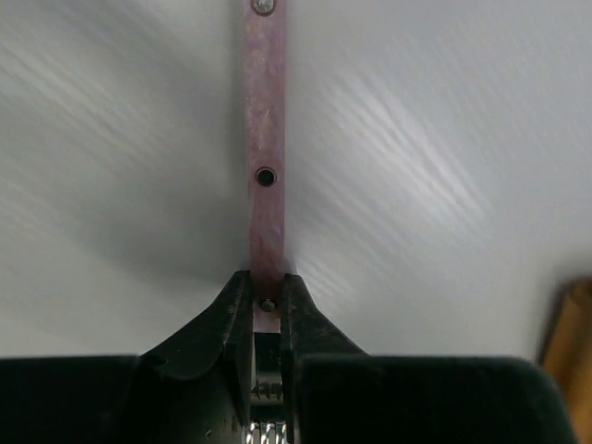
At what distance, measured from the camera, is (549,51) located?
129mm

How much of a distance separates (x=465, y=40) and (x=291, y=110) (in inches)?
2.17

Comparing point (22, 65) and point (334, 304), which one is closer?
point (22, 65)

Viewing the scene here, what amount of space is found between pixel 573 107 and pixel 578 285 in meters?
0.076

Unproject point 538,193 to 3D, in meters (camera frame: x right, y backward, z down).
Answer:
(0.087, -0.150, -0.010)

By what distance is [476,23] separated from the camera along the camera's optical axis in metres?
0.122

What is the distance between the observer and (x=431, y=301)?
0.537ft

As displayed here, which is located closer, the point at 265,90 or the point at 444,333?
the point at 265,90

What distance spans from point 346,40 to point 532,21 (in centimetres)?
5.6

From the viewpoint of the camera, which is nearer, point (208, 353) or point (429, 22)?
point (208, 353)

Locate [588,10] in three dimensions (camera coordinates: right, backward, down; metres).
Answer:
(0.086, -0.126, -0.062)

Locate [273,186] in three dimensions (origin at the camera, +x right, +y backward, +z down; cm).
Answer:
(-0.7, -12.5, -1.1)

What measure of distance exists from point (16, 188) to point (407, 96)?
0.399 ft

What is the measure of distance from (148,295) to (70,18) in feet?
0.286

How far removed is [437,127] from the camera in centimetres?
13.4

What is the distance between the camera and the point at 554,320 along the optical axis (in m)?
0.178

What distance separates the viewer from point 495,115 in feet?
0.444

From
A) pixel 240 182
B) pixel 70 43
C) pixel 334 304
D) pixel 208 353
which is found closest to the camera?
pixel 208 353

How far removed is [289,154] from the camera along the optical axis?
13.0 cm

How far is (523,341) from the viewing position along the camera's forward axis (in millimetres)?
181

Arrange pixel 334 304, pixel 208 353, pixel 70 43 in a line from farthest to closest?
pixel 334 304
pixel 70 43
pixel 208 353

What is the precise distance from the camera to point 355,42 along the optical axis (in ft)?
0.392

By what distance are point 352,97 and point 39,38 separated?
87 mm
